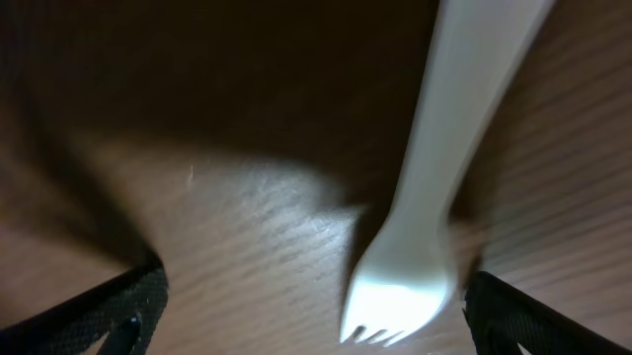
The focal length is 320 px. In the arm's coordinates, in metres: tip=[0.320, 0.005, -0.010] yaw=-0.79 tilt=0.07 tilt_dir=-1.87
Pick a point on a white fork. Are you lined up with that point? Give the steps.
White fork: at (400, 291)
Where the gripper would land: (312, 280)
Error right in the picture ~ 0.028 m
Error up in the picture ~ -0.003 m
Picture right, in the arm's axes = (cos(yaw), sin(yaw)) = (cos(-0.79), sin(-0.79)) = (0.704, -0.710)
Picture up, in the arm's axes = (-sin(yaw), cos(yaw)) = (0.710, 0.704)
Move = error right * picture right + error up * picture up = 0.028 * (0.704, -0.710) + (-0.003) * (0.710, 0.704) = (0.018, -0.022) m
New position = tip + move = (0.320, 0.005) + (0.018, -0.022) = (0.338, -0.017) m
Length of the move = sqrt(0.018**2 + (-0.022)**2) = 0.028 m
Lined up (within 0.02 m)? 0.028 >= 0.02, so no
